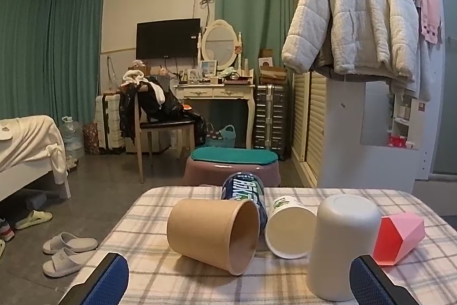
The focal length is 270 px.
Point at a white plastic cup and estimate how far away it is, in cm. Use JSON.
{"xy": [347, 220], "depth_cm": 23.7}
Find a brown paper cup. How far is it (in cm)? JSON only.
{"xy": [215, 232], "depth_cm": 27.9}
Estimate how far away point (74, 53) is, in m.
2.778
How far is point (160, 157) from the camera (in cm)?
261.0
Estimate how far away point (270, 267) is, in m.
0.323
